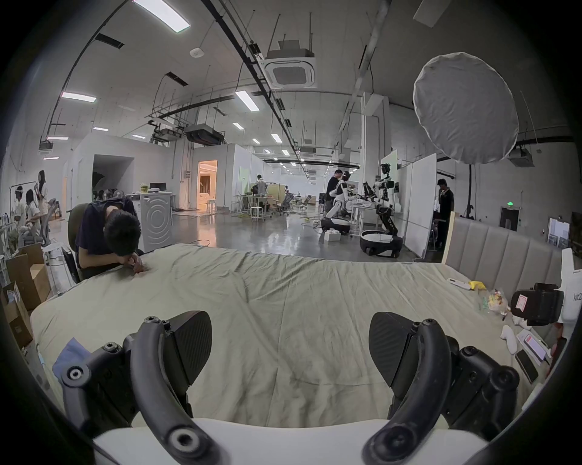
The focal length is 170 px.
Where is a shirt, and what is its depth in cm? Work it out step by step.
Pixel: (332, 184)
Endpoints: (326, 200), (335, 177)
Span in the image = sqrt((335 - 326)^2 + (200 - 177)^2) = 25 px
Real span: about 64.0 cm
Distance from the camera = focal length * real span / span in the image = 170 * 64.0 / 25 = 435.2 cm
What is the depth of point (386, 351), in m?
0.076
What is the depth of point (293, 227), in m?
4.703
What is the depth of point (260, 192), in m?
6.111
